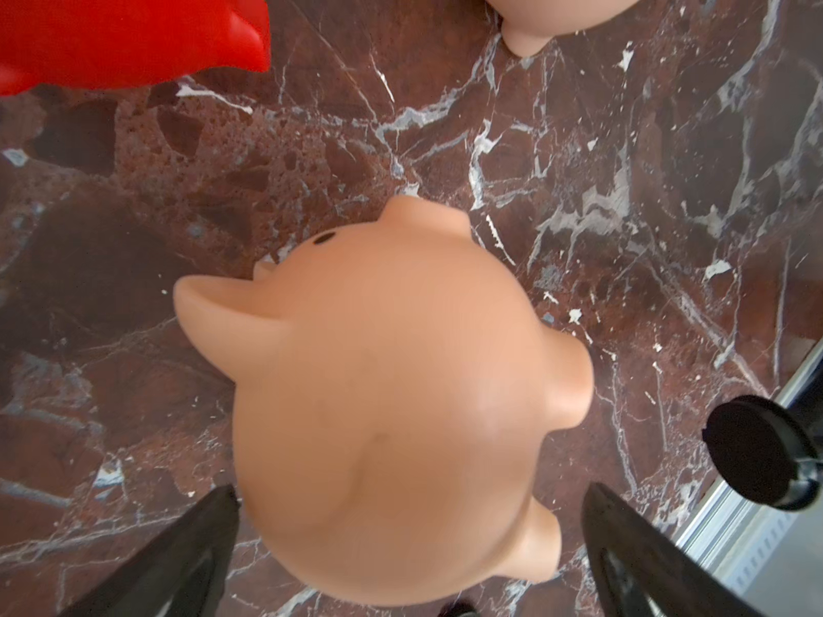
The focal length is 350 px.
Aiming the tool tip at the peach-tan plastic piggy bank at (395,363) without moving forward requires 0.3 centimetres left and 4.1 centimetres up.
